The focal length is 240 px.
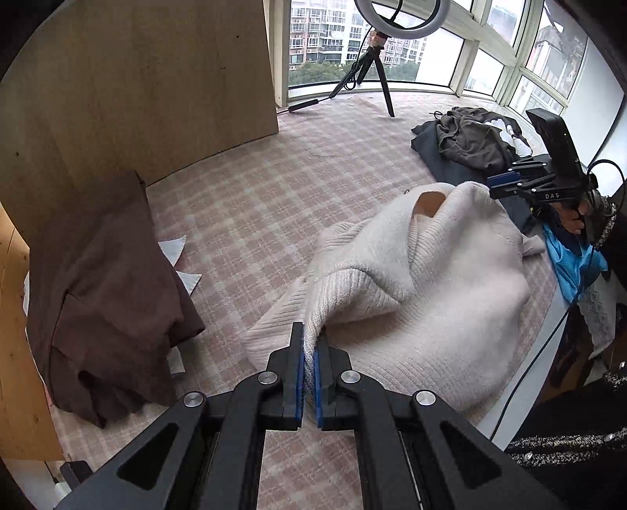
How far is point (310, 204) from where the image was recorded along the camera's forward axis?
12.59 inches

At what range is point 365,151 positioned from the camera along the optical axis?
15.53 inches

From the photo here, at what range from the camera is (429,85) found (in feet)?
2.243

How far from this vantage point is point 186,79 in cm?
25.4

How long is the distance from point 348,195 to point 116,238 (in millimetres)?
304

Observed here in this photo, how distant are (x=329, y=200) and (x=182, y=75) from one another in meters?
0.309

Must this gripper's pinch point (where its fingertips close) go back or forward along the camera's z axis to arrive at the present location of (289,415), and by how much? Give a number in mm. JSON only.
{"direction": "back", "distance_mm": 66}

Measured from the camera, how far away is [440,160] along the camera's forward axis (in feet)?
1.238

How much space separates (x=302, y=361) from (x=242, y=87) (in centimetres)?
41.8

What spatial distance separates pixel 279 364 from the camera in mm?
89

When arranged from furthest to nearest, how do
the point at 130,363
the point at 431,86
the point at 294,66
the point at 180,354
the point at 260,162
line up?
1. the point at 431,86
2. the point at 294,66
3. the point at 260,162
4. the point at 180,354
5. the point at 130,363

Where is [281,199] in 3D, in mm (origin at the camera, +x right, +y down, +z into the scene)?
(-38, -89, 323)

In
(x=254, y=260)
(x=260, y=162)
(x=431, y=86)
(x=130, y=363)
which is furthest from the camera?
(x=431, y=86)

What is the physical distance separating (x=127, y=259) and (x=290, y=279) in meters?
0.176

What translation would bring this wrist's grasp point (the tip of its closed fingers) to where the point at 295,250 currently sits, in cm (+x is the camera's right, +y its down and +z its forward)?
(-1.5, -5.1, 15.1)

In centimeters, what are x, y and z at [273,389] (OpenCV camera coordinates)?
(-1.2, 4.3, 7.4)

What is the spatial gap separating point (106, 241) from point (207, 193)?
0.558ft

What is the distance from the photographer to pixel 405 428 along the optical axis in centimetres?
6.1

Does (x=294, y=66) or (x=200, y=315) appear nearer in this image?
(x=200, y=315)

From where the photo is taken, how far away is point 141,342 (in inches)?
6.12

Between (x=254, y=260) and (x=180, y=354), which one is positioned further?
(x=254, y=260)

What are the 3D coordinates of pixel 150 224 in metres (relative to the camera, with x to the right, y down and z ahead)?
(-0.171, -0.042, 0.218)

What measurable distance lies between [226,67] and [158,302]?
361mm

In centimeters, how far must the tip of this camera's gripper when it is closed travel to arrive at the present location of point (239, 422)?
7.8

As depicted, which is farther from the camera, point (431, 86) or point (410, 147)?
point (431, 86)

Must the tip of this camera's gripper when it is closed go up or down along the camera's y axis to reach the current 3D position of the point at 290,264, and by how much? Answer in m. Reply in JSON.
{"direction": "up", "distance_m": 0.034}

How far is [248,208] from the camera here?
31.2cm
